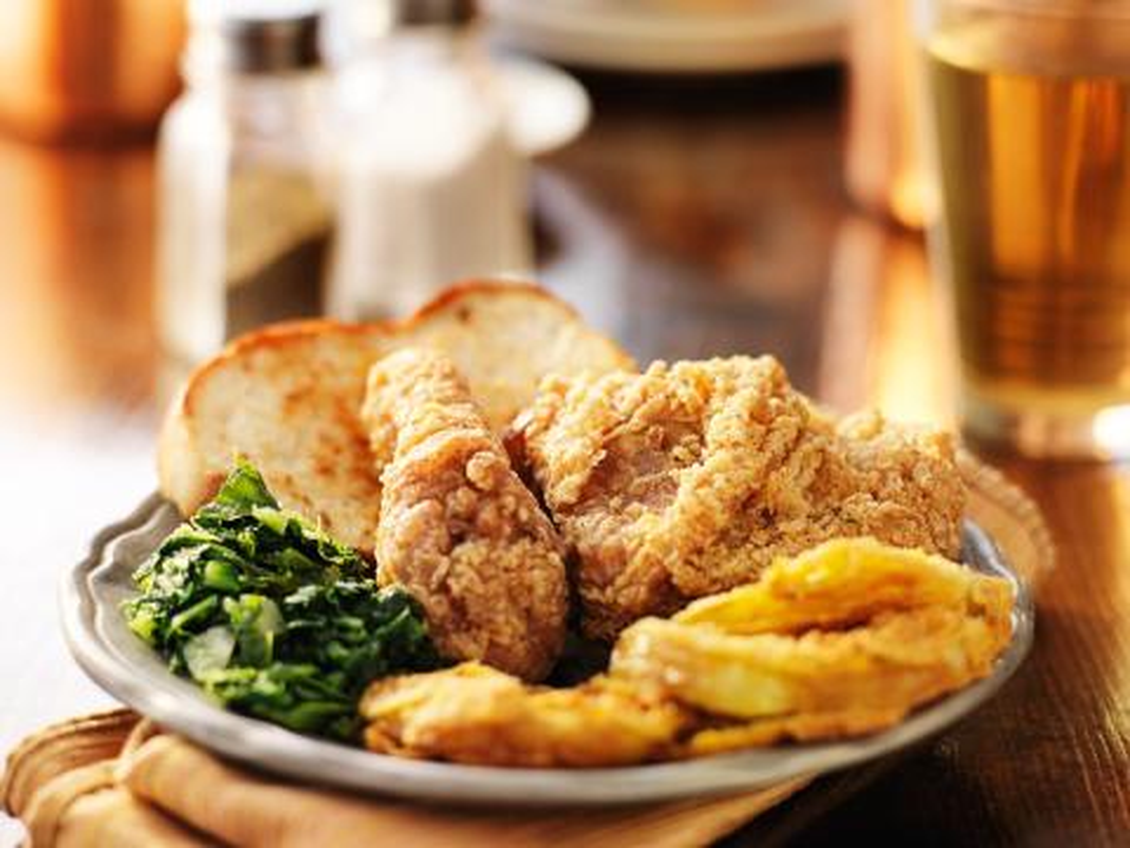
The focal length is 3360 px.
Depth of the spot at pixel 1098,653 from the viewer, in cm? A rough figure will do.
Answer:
112 centimetres
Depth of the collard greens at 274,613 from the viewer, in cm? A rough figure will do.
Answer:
93 centimetres
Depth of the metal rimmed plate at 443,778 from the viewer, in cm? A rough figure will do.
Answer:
86 centimetres
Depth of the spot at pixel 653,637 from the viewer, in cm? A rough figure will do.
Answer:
90 centimetres
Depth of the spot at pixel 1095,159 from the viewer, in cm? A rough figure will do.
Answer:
131 centimetres
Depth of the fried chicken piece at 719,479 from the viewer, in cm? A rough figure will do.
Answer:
96 centimetres
